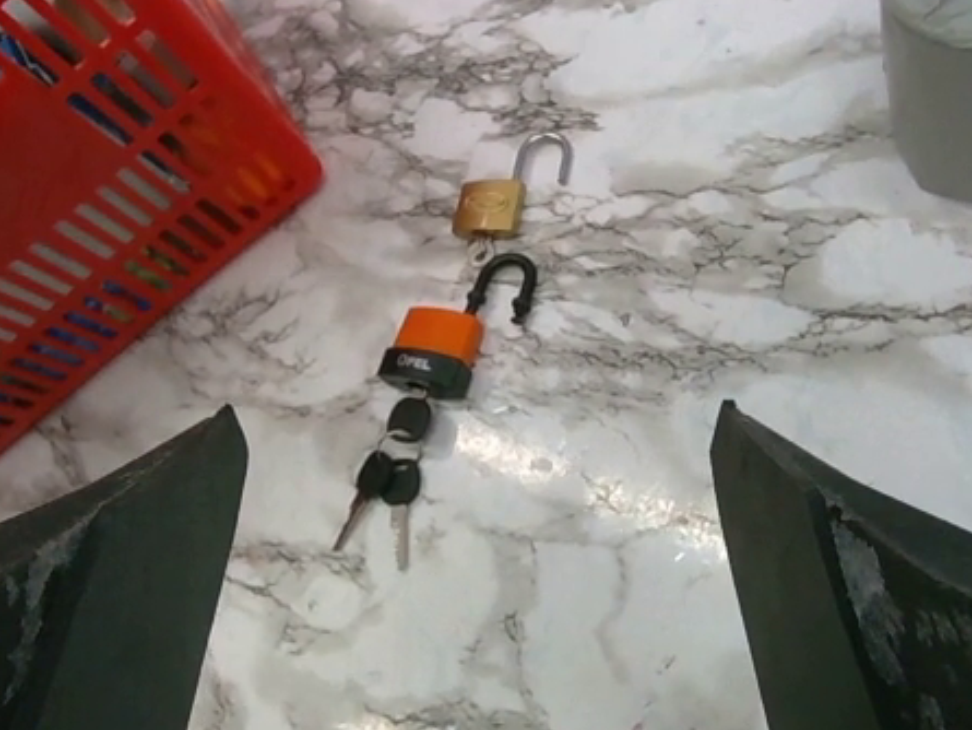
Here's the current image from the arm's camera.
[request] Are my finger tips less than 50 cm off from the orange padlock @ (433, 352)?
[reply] Yes
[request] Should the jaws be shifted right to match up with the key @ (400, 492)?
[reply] No
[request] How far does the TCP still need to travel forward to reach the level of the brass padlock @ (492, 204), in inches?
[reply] About 10.6 in
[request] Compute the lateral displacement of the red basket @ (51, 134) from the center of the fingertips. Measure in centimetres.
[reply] 21.3 cm to the left
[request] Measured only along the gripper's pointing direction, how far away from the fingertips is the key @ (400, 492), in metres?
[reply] About 0.128 m
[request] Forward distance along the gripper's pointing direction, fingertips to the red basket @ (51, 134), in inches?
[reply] About 10.0 in
